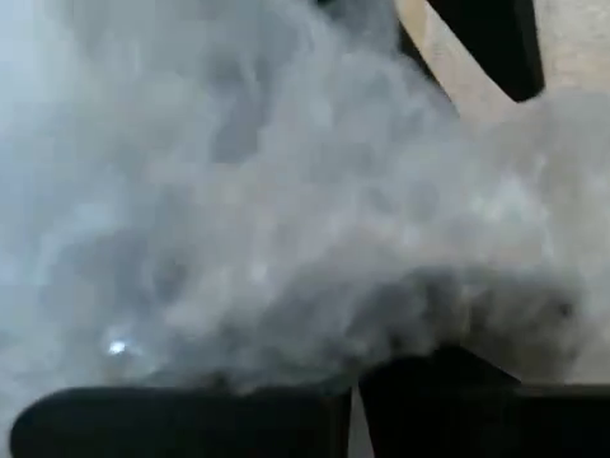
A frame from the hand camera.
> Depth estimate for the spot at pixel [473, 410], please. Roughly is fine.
approximately 43 millimetres
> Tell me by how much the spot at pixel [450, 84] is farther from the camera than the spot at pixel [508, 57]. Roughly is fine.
approximately 76 millimetres
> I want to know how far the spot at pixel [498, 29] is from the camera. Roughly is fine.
approximately 138 millimetres
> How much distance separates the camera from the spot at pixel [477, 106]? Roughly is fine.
approximately 204 millimetres
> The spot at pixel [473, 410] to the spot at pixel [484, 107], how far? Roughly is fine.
approximately 193 millimetres
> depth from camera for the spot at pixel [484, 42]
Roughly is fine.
approximately 144 millimetres
